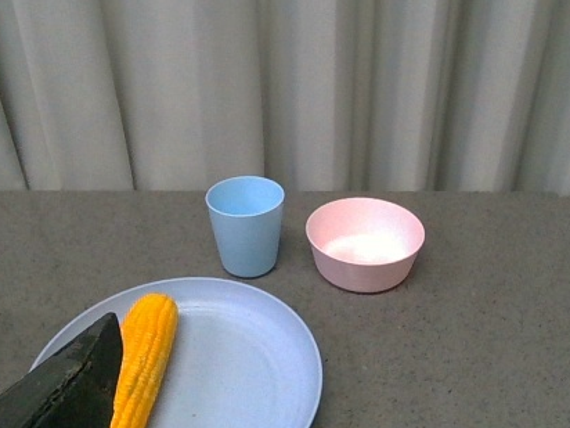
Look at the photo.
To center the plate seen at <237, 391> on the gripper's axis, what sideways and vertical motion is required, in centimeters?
left 5.2 centimeters, down 27.3 centimeters
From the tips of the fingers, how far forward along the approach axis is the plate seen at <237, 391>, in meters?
0.223 meters
